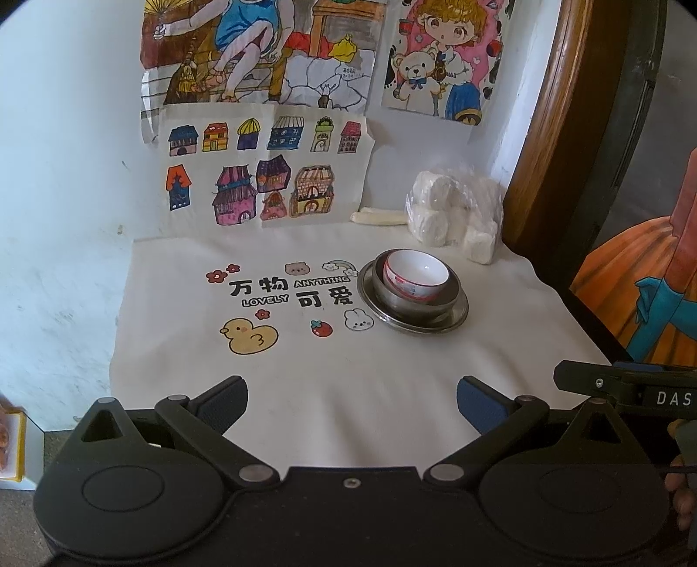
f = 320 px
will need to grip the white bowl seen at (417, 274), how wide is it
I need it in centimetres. 9 centimetres
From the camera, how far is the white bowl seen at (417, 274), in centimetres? 43 centimetres
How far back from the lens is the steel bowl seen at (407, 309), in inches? 16 inches
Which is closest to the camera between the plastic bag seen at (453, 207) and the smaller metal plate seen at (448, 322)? the smaller metal plate
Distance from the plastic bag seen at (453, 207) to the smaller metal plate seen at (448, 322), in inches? 11 inches
